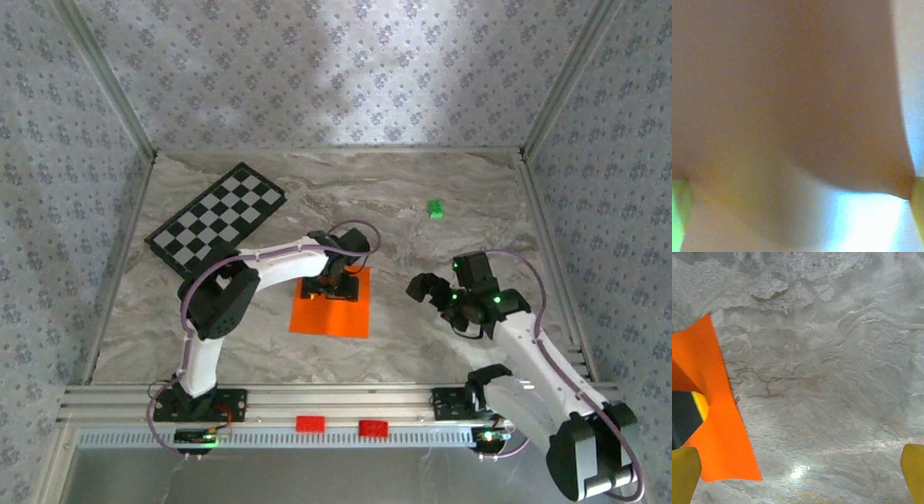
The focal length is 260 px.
Move the end effector until it points at the blurred paper seen at (780, 70) — how far in each direction, sideways and vertical? left 1 cm / up 5 cm
please estimate depth for the blurred paper seen at (780, 70) roughly 8 cm
